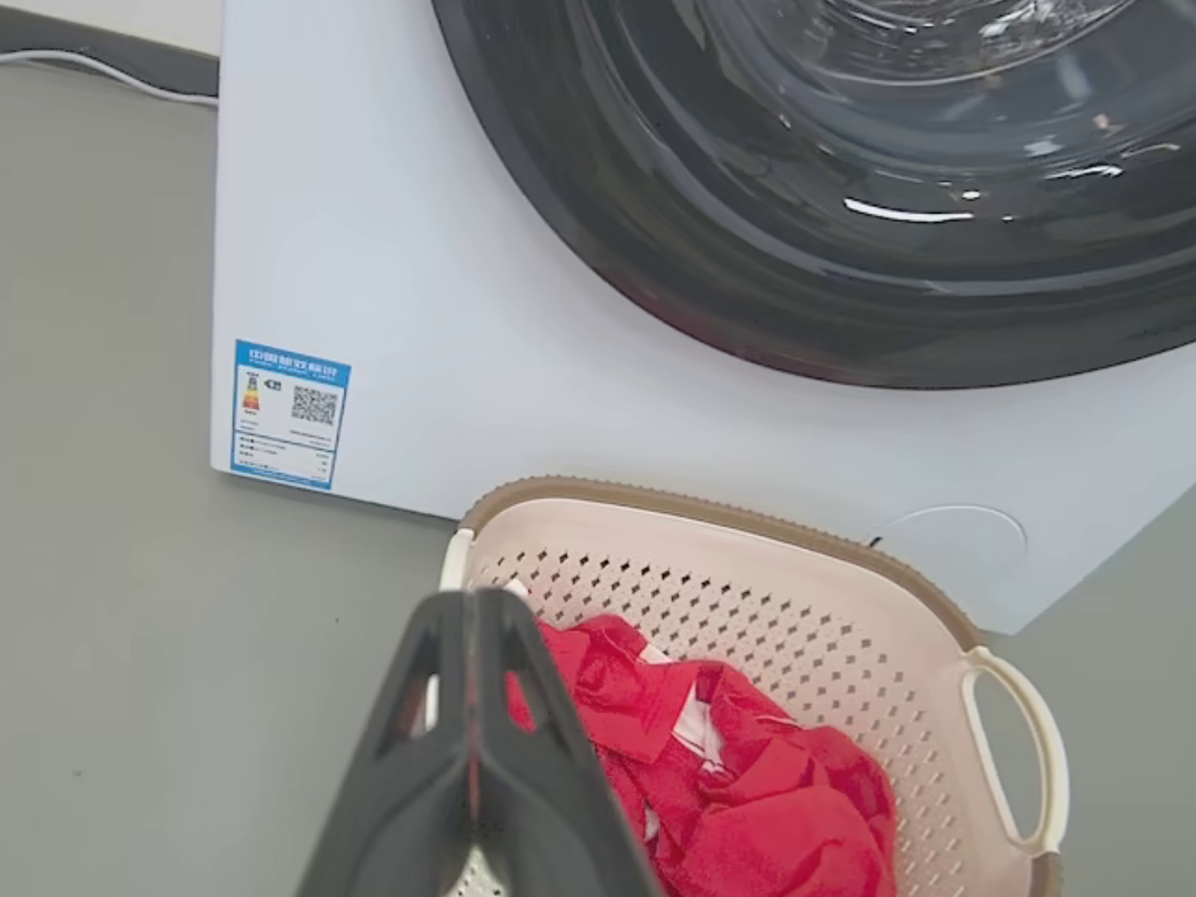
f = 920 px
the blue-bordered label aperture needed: 7 cm
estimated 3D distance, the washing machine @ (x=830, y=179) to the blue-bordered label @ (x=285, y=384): 31 cm
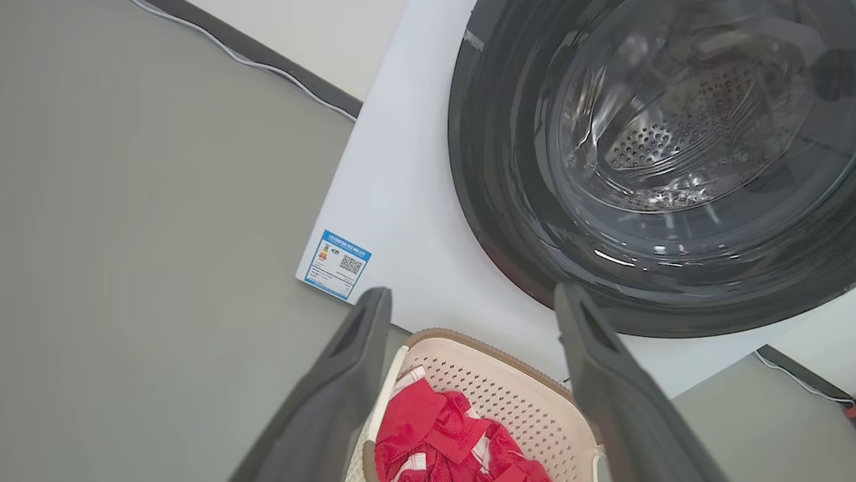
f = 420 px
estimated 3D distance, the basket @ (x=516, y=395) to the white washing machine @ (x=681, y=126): 38 cm
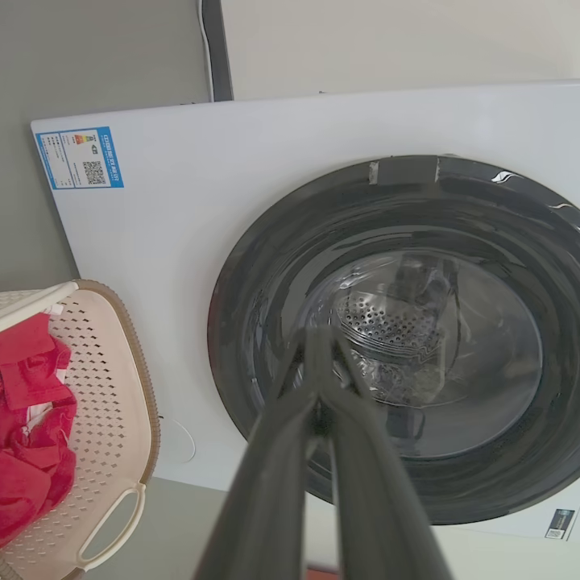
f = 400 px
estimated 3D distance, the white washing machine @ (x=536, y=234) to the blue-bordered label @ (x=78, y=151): 50 cm
